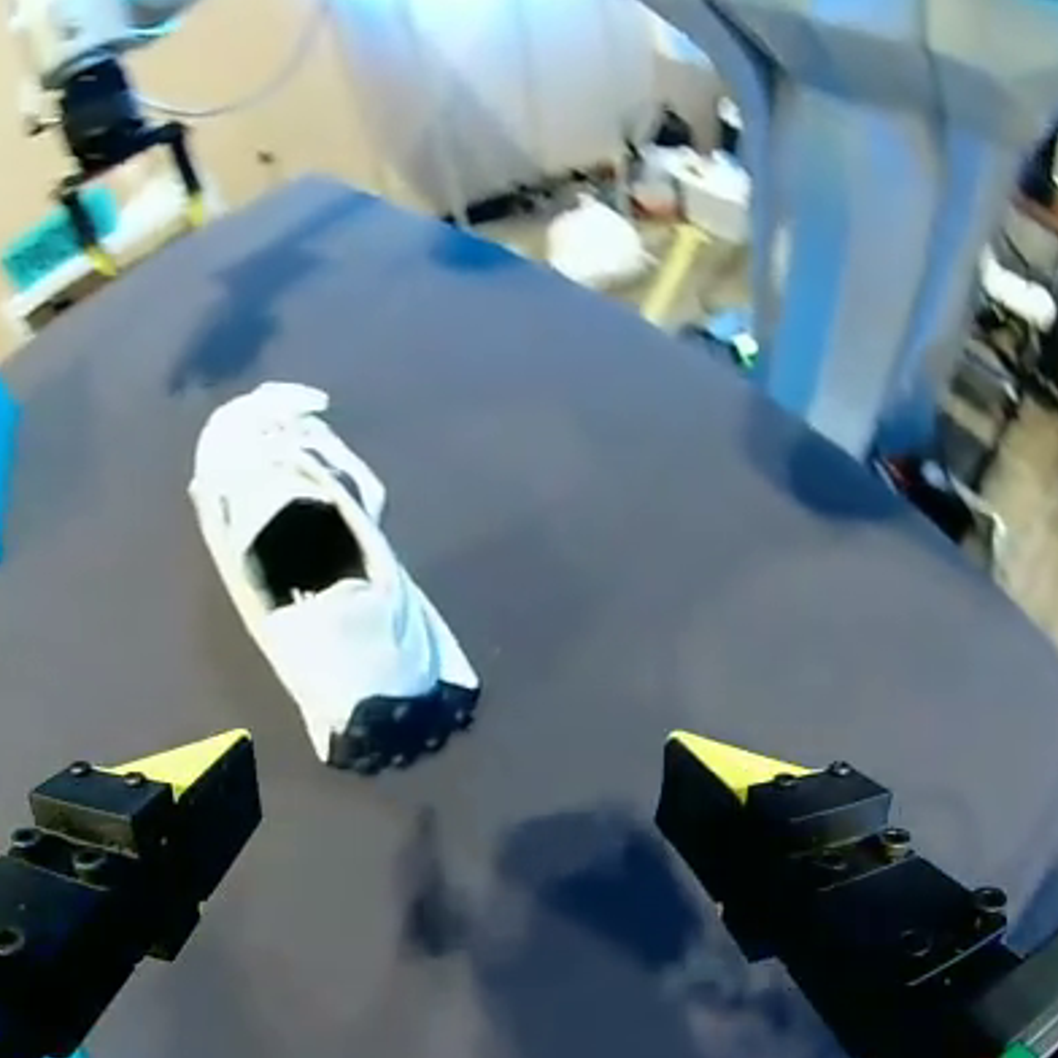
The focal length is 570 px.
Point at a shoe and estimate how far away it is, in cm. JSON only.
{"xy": [354, 641], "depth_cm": 20.6}
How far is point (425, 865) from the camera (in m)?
0.241
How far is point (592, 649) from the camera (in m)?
0.295
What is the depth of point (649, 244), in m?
2.031
